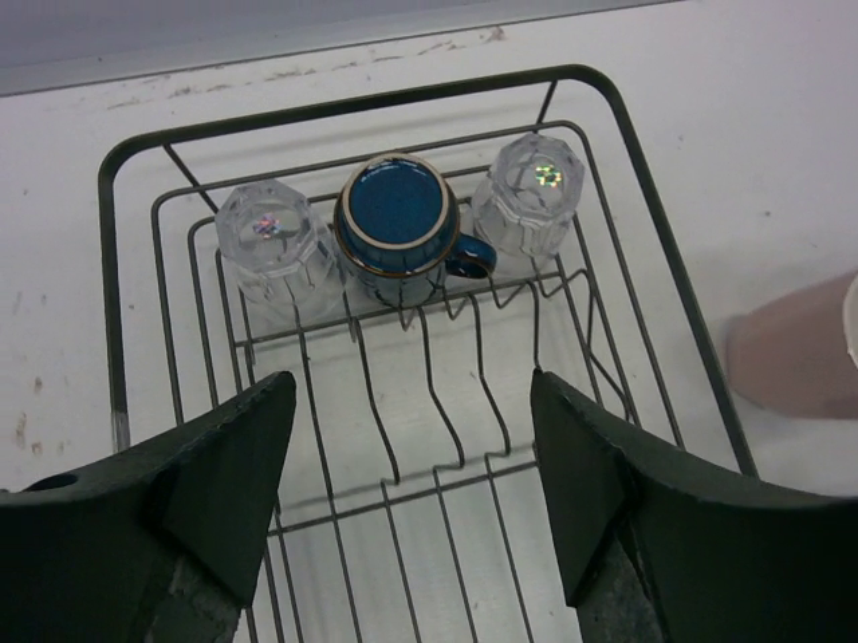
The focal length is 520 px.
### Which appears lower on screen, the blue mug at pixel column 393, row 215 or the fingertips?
The fingertips

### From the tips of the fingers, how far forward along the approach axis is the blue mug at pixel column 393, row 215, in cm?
12.3 cm

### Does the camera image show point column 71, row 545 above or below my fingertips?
Below

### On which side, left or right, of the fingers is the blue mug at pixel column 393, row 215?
Left

